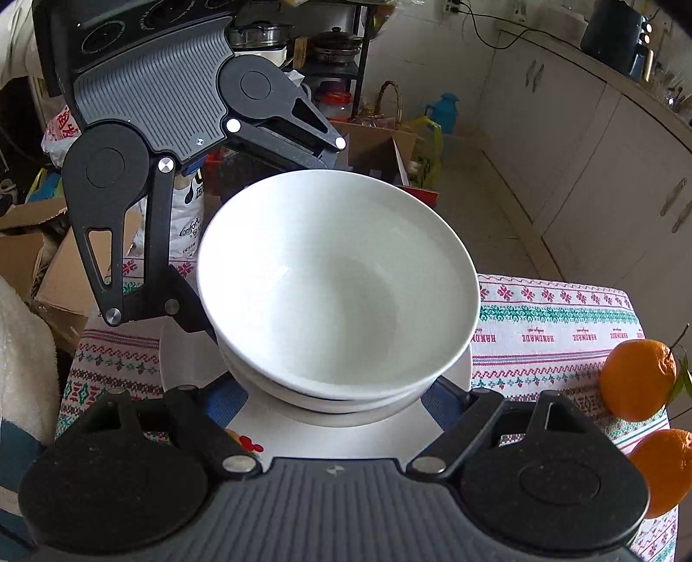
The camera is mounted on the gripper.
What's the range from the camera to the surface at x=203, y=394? Close to 3.8 in.
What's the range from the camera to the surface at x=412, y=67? Close to 49.3 in.
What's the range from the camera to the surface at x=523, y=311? Close to 10.2 in.
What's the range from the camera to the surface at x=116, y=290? Close to 4.4 in.
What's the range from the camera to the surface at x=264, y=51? Close to 35.1 in.
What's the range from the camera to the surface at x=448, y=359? Close to 3.8 in.
